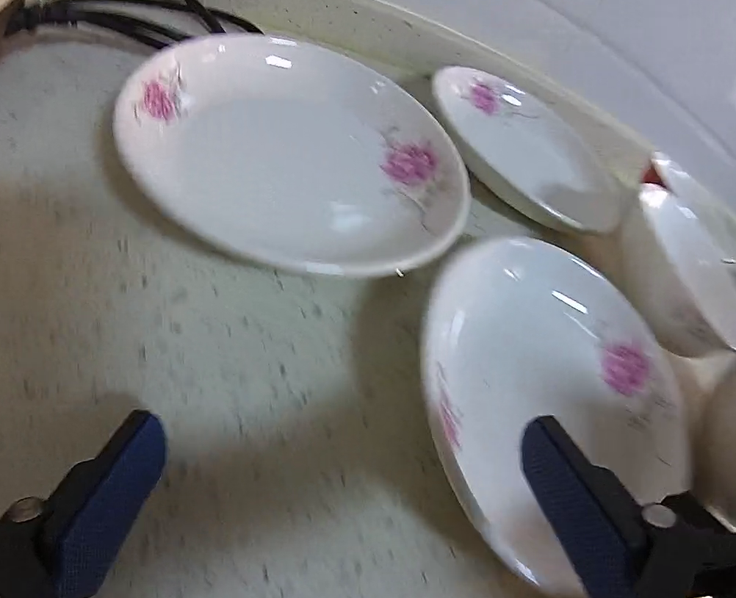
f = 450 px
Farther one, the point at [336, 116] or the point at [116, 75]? point at [336, 116]
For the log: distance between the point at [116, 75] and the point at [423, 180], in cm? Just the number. 15.8
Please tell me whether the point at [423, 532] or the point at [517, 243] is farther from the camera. point at [517, 243]
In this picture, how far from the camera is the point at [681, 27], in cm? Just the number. 27.1
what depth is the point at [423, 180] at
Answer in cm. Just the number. 21.0
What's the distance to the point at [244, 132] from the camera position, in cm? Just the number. 18.5
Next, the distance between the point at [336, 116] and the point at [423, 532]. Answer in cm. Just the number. 19.3
